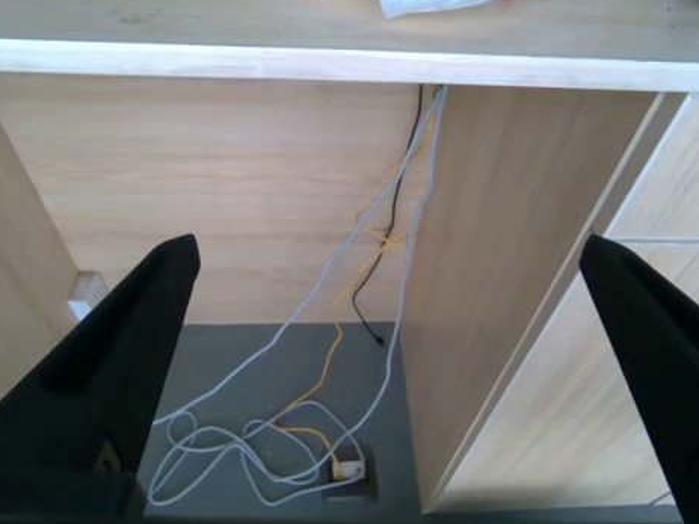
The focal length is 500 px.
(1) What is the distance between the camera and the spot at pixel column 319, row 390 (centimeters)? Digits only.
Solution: 120.4
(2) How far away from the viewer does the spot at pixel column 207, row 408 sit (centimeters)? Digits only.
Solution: 117.1
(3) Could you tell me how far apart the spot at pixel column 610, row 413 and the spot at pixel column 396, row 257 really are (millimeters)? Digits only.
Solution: 581
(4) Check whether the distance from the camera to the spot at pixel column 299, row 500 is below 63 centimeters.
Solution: no
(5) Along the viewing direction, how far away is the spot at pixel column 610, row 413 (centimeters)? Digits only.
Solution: 64.6
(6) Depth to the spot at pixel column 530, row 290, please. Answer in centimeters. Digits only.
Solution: 52.4
